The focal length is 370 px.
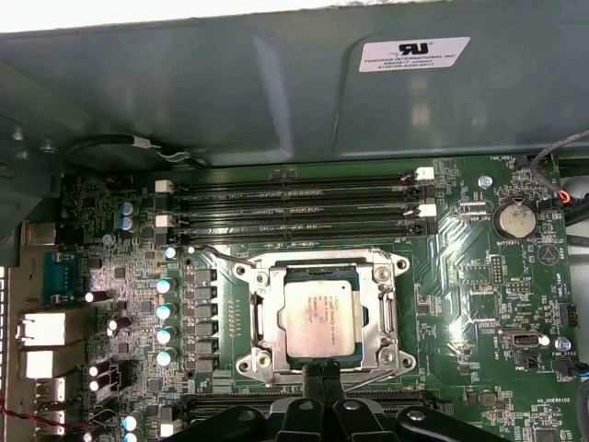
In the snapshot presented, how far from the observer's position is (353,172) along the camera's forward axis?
8.52 inches

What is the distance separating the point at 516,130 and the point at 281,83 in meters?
0.130

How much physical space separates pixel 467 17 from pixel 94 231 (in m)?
0.220

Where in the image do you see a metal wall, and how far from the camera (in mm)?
(276, 91), 132 mm

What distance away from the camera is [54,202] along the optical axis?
0.219m

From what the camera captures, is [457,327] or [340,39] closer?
[340,39]

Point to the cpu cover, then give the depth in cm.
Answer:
(262, 319), 20.5 cm

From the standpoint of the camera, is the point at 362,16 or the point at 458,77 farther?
the point at 458,77

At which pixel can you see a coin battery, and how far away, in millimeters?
(516,219), 205 millimeters

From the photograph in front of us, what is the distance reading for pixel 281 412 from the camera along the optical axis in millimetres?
108

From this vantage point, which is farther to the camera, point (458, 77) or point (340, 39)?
point (458, 77)

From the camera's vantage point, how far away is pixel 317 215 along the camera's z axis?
0.216 meters

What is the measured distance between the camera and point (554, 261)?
208mm

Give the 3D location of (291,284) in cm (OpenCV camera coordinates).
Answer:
(-0.1, 3.3, 20.6)

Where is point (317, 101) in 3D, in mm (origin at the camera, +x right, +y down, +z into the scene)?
(10, -48, 141)

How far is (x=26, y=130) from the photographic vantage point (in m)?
0.154

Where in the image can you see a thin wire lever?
(215,250)

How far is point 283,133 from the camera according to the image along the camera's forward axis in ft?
0.576

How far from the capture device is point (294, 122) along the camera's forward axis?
0.529 ft

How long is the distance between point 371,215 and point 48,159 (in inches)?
6.77

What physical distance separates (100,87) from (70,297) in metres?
0.146
